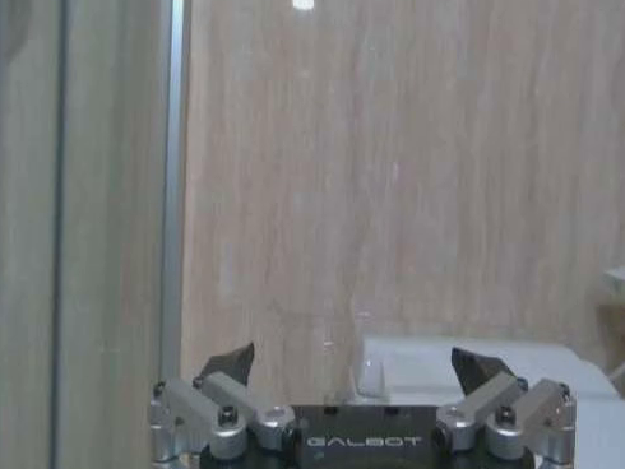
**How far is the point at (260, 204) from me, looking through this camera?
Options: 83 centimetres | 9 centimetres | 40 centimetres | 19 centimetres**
83 centimetres

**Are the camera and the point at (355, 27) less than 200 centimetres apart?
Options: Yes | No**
Yes

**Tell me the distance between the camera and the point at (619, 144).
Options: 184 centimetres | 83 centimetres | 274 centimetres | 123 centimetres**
83 centimetres

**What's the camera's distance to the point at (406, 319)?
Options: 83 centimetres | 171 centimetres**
83 centimetres

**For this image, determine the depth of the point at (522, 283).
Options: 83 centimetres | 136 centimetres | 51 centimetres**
83 centimetres

